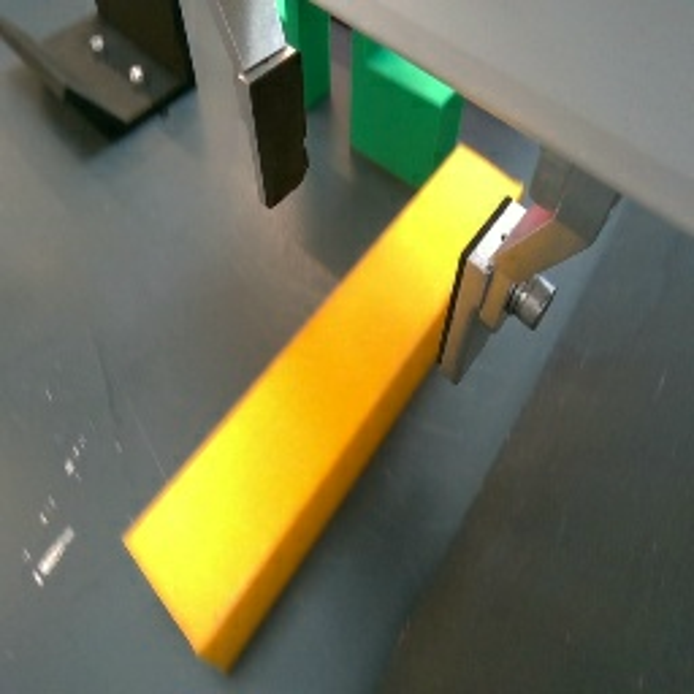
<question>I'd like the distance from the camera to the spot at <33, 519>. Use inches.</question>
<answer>6.7</answer>
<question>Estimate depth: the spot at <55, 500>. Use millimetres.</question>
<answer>173</answer>
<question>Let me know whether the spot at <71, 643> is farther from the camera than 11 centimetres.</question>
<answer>yes</answer>
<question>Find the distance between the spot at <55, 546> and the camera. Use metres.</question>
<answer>0.165</answer>
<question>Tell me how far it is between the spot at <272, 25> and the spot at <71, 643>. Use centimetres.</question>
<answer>17.6</answer>
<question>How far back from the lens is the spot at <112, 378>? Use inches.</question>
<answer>7.8</answer>
